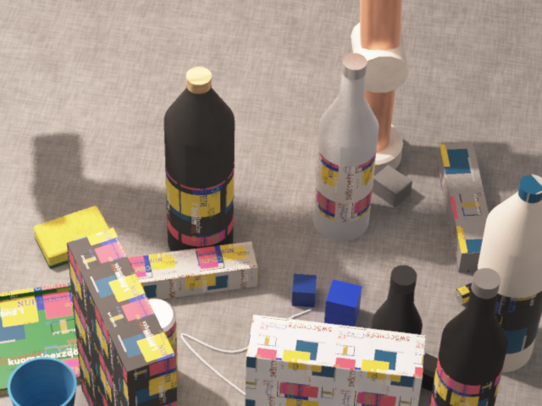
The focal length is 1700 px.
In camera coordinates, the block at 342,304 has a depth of 2.15 m.
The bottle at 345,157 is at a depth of 2.15 m.
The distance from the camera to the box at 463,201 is 2.28 m.
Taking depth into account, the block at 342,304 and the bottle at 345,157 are 0.19 m apart.
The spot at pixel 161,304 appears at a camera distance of 2.03 m.
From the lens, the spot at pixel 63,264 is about 2.24 m away.
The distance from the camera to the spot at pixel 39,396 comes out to 2.07 m.
